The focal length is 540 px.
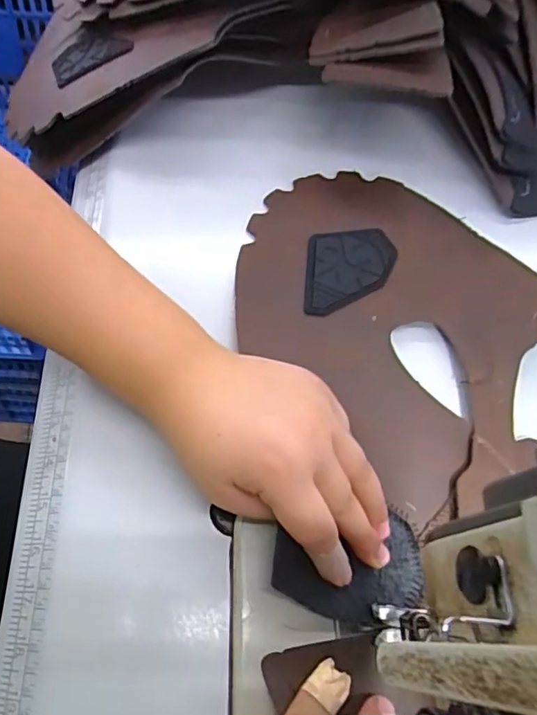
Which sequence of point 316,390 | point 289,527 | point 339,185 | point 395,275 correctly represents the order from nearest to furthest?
point 289,527
point 316,390
point 395,275
point 339,185

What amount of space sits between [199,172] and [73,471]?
245 millimetres

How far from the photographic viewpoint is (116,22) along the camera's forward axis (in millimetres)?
411

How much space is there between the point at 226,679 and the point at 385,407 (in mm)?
174

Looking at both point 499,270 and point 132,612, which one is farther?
point 499,270

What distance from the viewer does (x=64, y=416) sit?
314 mm

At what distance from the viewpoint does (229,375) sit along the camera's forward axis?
0.922 ft

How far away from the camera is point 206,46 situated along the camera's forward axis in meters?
0.380

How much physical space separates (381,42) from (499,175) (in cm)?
12.6

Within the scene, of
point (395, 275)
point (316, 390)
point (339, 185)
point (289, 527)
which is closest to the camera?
point (289, 527)

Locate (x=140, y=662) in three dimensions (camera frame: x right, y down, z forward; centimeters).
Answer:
(-6.7, 15.6, 26.1)

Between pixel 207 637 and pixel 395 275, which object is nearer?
pixel 207 637

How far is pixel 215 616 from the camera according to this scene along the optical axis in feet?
0.911

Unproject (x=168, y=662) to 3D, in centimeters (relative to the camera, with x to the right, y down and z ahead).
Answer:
(-5.3, 15.6, 26.3)

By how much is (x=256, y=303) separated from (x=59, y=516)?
0.589 feet

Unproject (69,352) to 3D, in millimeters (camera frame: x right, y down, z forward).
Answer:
(-110, -2, 279)

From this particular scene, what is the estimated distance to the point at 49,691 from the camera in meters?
0.246

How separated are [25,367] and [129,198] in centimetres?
49.7

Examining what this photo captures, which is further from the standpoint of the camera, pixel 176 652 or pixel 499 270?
pixel 499 270

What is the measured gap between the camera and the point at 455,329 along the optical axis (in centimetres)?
37.2

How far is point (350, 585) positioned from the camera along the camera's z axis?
0.292 meters

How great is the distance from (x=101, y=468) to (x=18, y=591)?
80mm

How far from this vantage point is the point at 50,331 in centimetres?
27.1
